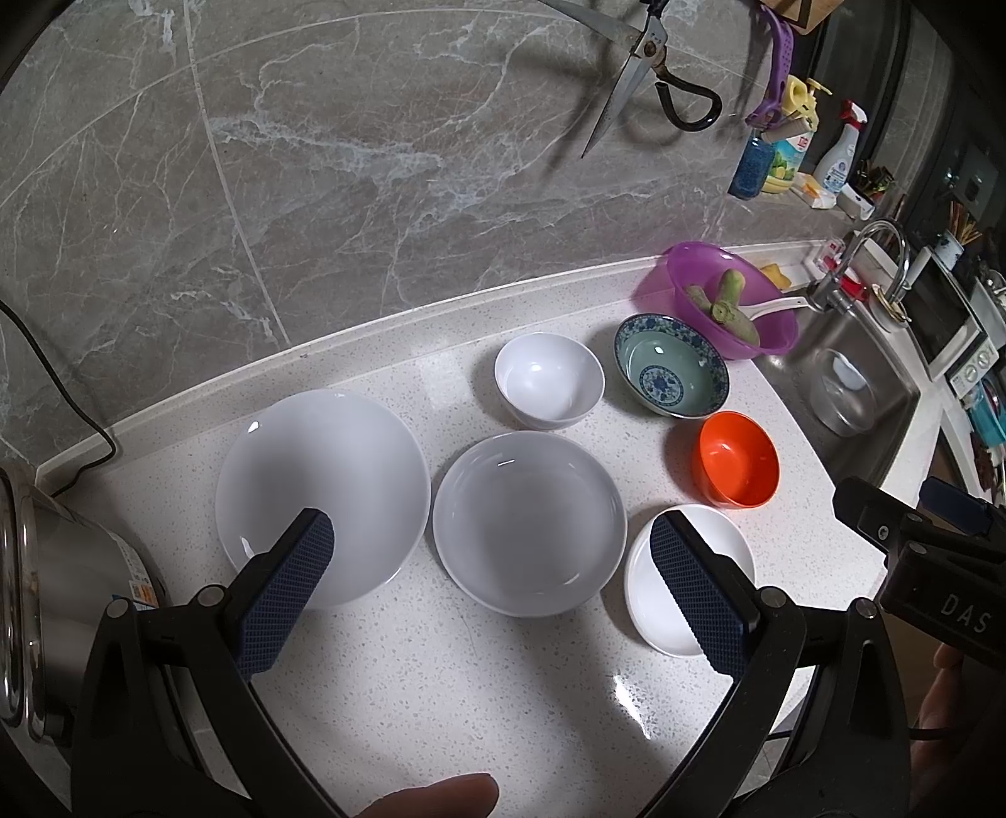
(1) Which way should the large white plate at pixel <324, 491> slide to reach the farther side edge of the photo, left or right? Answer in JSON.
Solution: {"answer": "right"}
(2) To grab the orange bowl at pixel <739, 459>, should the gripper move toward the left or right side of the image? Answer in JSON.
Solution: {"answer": "right"}
